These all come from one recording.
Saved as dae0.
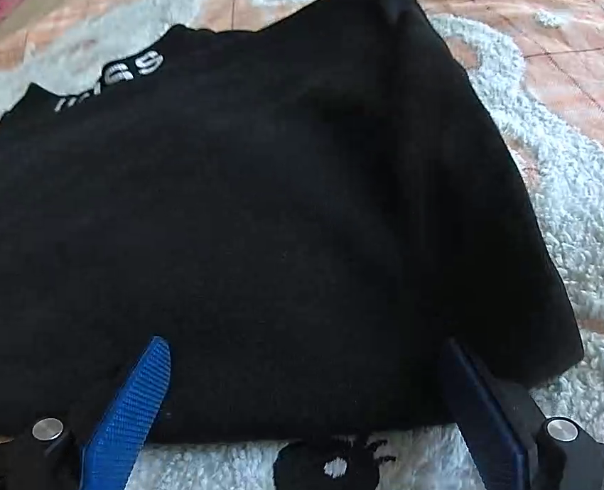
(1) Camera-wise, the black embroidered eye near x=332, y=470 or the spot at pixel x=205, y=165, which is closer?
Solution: the black embroidered eye near x=332, y=470
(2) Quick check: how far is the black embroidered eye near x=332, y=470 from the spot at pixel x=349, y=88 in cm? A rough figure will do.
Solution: about 14cm
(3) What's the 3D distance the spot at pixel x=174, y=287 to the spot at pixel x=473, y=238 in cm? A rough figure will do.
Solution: about 9cm
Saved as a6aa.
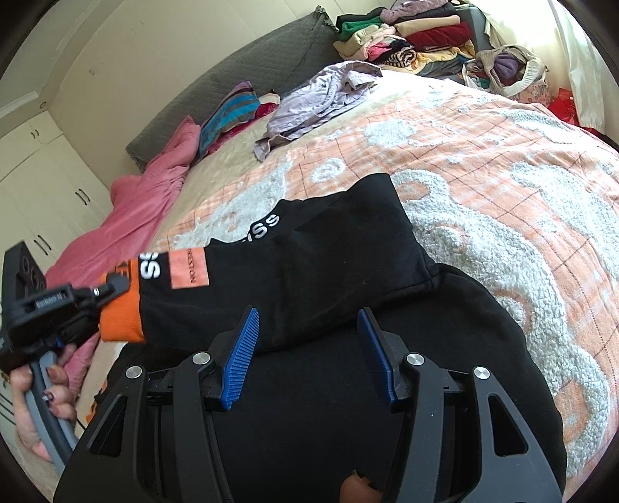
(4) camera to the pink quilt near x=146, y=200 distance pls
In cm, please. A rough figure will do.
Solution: about 92cm
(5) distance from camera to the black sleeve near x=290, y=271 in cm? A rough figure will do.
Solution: about 25cm
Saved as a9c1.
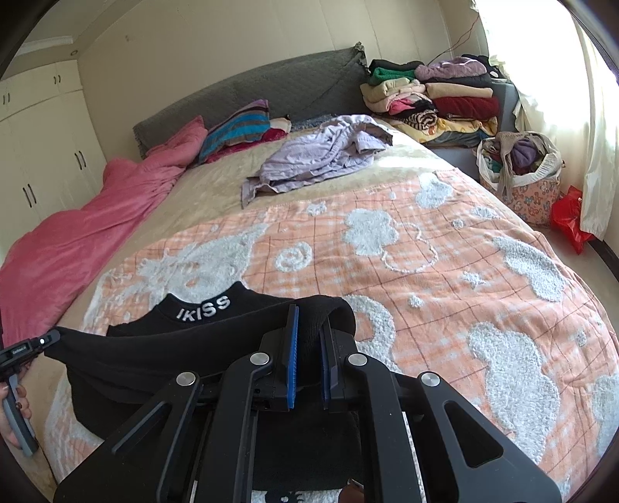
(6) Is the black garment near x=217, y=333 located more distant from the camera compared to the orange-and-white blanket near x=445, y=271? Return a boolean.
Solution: false
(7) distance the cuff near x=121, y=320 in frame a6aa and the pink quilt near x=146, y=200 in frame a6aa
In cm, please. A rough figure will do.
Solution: about 101cm
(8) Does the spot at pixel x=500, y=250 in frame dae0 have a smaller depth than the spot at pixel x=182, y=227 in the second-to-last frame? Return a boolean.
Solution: true
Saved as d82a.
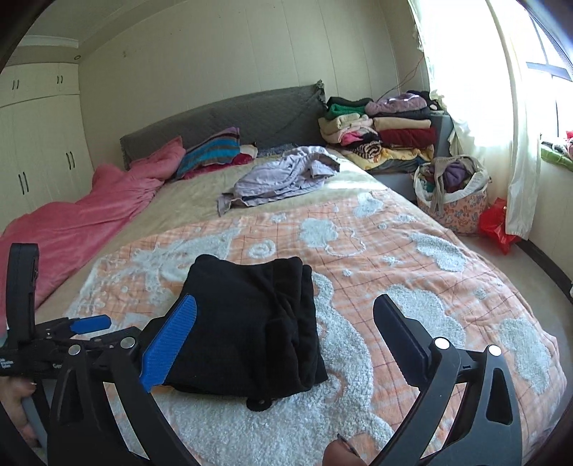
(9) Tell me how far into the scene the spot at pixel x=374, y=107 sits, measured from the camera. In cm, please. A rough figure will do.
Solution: about 143cm
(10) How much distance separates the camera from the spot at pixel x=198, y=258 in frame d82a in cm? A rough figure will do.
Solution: about 39cm
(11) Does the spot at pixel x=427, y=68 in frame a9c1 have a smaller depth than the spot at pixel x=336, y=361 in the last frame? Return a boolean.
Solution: false
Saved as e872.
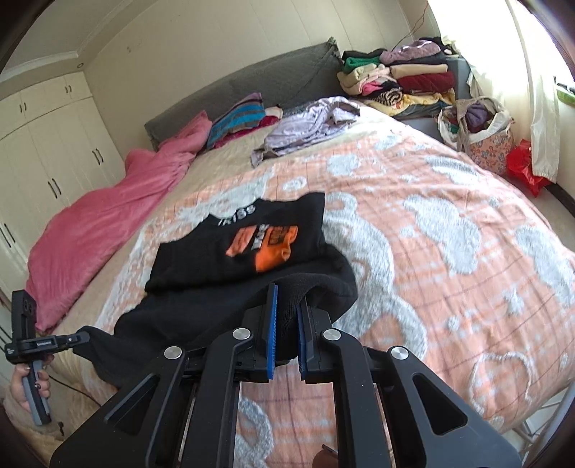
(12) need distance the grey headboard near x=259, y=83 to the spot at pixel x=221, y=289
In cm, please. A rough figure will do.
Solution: about 205cm
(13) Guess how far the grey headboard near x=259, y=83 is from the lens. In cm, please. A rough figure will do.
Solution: about 170cm
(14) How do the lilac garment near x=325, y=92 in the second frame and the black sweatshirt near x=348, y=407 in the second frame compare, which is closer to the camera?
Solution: the black sweatshirt
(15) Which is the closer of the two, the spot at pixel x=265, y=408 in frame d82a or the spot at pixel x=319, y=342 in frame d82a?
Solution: the spot at pixel x=265, y=408 in frame d82a
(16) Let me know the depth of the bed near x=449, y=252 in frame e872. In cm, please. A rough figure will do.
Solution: about 23cm
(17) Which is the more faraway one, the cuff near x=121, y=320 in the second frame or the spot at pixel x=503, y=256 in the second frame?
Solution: the cuff near x=121, y=320 in the second frame
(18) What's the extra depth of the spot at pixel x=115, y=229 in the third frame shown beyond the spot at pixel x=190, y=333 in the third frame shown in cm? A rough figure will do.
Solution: about 58cm
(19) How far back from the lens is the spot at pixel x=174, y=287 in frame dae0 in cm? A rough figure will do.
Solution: about 13cm
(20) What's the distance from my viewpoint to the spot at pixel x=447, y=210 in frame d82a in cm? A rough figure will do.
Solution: about 106cm
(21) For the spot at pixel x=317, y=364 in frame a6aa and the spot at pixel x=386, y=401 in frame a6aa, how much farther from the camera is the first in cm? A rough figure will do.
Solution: about 10cm
